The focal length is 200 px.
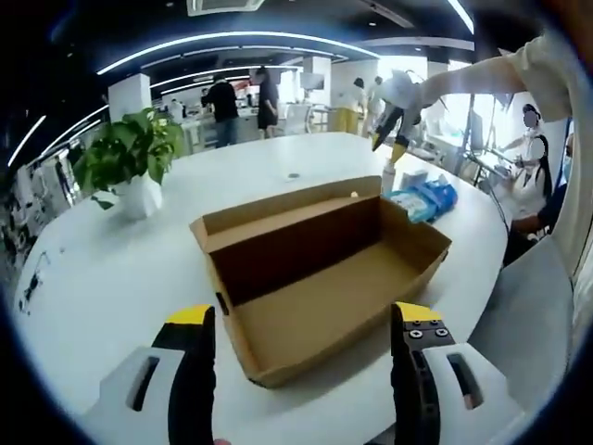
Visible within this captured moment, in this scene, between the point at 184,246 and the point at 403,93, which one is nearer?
the point at 403,93

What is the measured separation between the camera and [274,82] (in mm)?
2389

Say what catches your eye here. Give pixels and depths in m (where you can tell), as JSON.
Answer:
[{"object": "shoe box", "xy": [323, 278], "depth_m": 0.288}, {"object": "potted plant", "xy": [133, 158]}]

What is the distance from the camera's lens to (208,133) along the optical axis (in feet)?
8.391

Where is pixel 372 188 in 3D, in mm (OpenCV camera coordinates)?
(127, -60, 346)

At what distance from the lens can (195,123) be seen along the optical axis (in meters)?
2.512

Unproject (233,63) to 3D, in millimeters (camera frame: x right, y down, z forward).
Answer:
(-2112, -4764, 4230)

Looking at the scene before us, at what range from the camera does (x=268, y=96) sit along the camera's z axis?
7.788 feet

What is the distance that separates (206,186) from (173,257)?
30.4 centimetres

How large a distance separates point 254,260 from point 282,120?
296.2 cm

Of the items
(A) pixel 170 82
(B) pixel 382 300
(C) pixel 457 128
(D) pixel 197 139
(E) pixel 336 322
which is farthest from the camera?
(A) pixel 170 82

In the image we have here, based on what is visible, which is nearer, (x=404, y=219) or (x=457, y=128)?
(x=404, y=219)

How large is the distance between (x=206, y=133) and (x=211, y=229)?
2.921 metres

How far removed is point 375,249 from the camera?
33.7 centimetres

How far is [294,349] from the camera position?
196 millimetres

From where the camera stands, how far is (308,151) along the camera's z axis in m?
0.832

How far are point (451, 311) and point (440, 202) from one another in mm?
304

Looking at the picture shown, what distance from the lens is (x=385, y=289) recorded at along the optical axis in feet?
0.871
